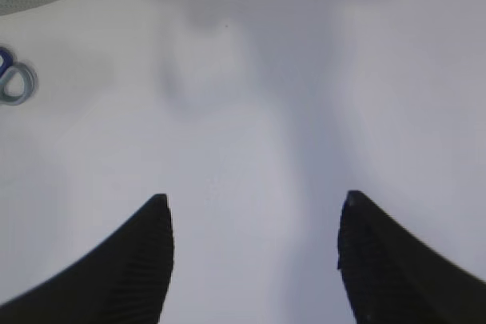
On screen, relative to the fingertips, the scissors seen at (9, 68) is higher.
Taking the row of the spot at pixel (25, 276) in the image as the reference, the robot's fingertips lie above it.
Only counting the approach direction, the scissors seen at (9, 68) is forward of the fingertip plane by 210 millimetres.
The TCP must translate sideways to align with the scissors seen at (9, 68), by 190 millimetres left.
